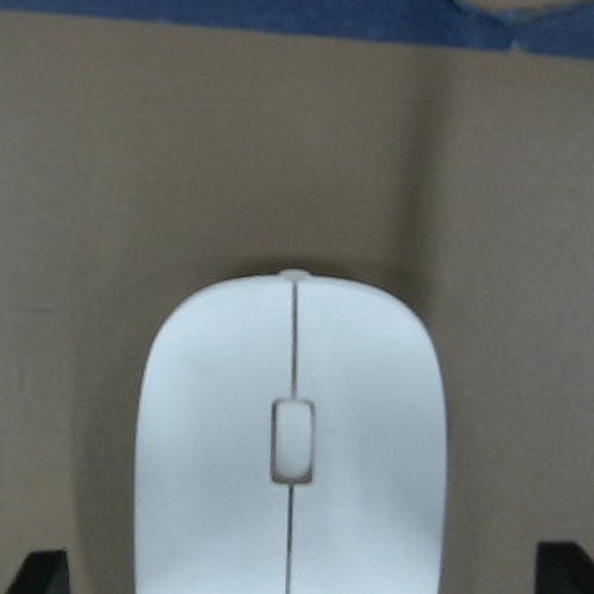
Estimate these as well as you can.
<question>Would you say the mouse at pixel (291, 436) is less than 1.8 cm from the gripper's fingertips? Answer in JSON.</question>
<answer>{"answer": false}</answer>
